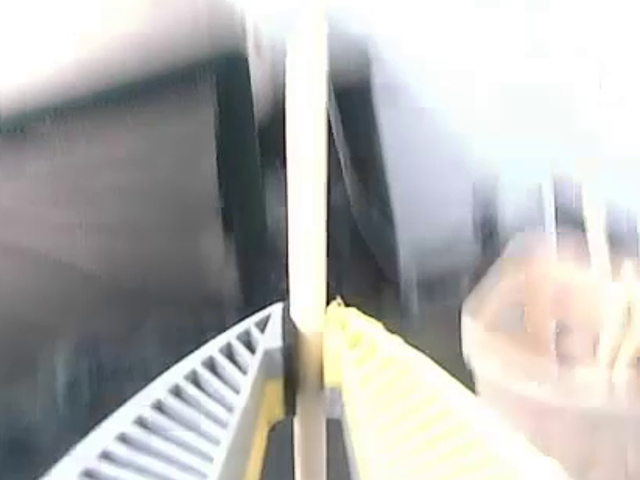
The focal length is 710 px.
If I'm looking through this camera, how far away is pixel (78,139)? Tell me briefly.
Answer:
It's roughly 0.598m from the lens.
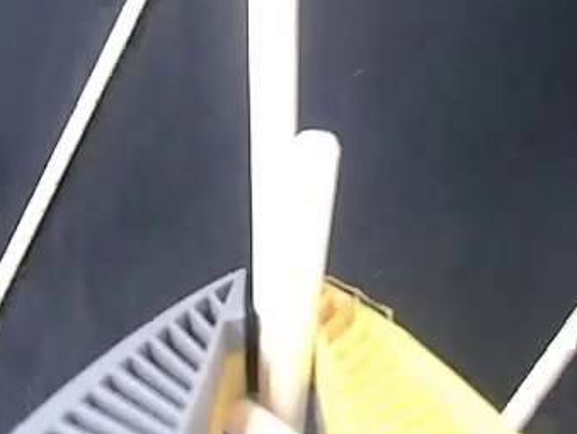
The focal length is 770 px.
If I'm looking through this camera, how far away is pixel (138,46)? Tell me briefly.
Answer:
It's roughly 0.277m from the lens.
